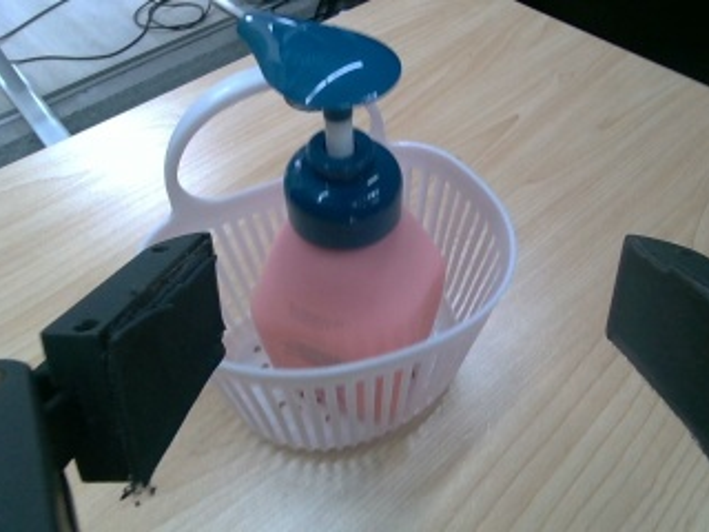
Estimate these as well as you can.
Need the farther of the point at (218, 176) and the point at (410, 202) from the camera. Answer in JSON. Answer: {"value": "point at (218, 176)"}
Which object lies further away from the lens, the point at (402, 91) or the point at (368, 216)? Answer in JSON. Answer: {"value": "point at (402, 91)"}
Does the point at (23, 52) lie beyond 30in of the camera? Answer in JSON. Answer: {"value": true}
